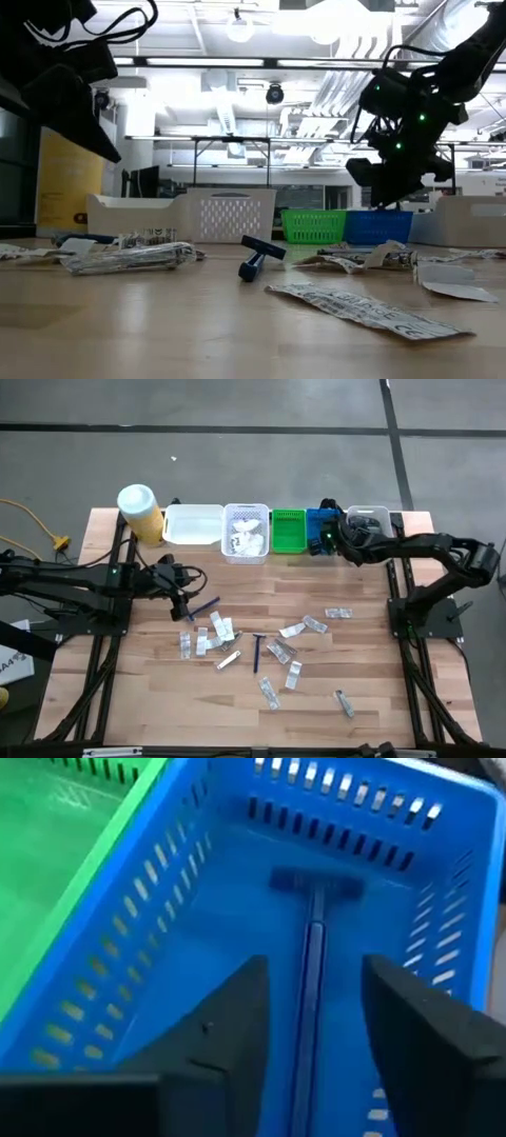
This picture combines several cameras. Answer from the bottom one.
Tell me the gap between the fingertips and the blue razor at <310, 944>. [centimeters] 7.1
